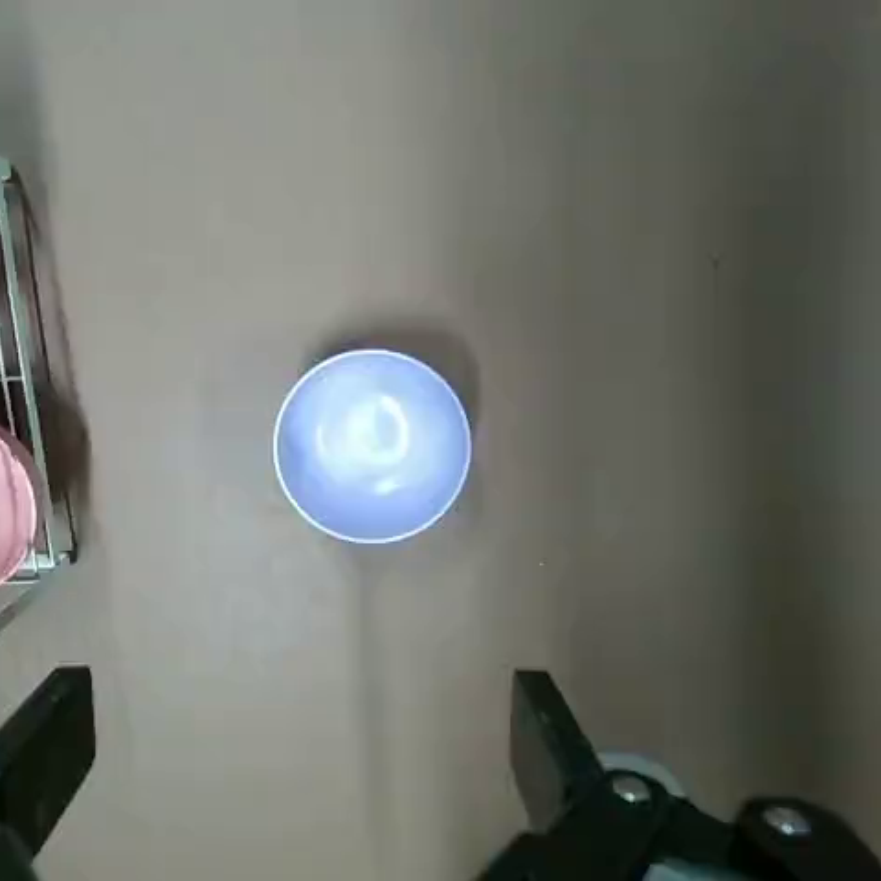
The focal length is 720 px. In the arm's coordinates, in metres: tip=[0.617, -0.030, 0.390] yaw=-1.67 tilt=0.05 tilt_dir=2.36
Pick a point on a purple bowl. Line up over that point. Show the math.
Purple bowl: at (373, 446)
Where the gripper would land: (358, 434)
Error right in the picture ≈ 0.011 m
Error up in the picture ≈ -0.009 m
Picture right, in the arm's axes = (cos(yaw), sin(yaw)) = (cos(-1.67), sin(-1.67)) = (-0.099, -0.995)
Picture up, in the arm's axes = (-sin(yaw), cos(yaw)) = (0.995, -0.099)
Move = error right · picture right + error up · picture up = 0.011 · (-0.099, -0.995) + (-0.009) · (0.995, -0.099) = (-0.010, -0.010) m
Goal = tip + move = (0.617, -0.030) + (-0.010, -0.010) = (0.607, -0.040) m
Distance to move = √((-0.010)² + (-0.010)²) = 0.014 m
Lined up to begin with (within 0.02 m)? 0.014 < 0.02, so yes
